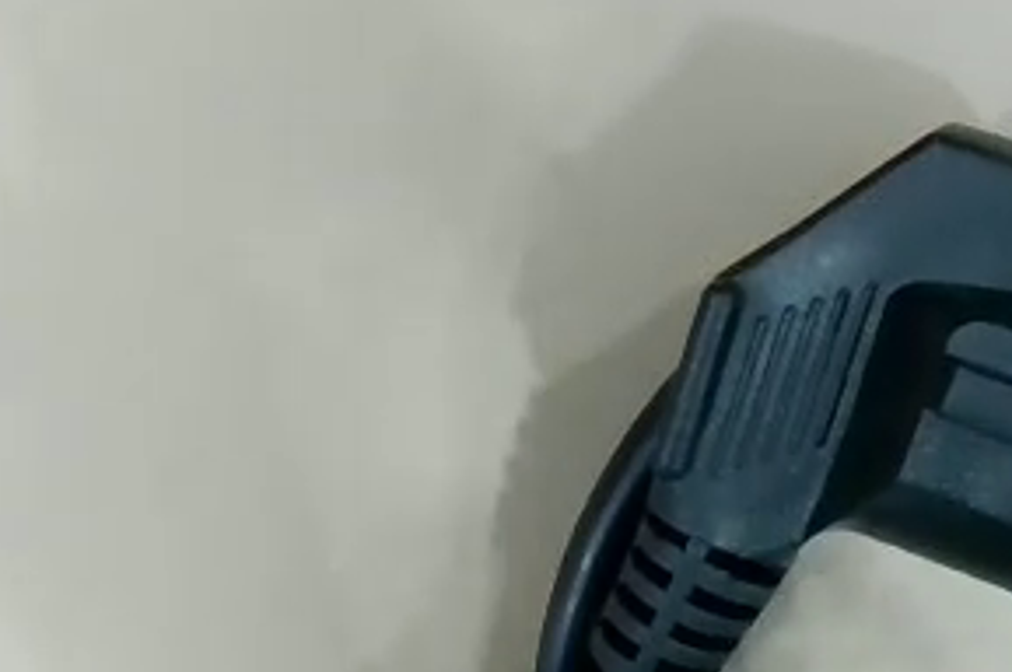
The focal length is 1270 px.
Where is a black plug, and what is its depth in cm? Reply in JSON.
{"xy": [933, 372], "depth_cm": 9.6}
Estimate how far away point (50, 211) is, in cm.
12.8
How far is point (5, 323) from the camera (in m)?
0.13
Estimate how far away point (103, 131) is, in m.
0.12
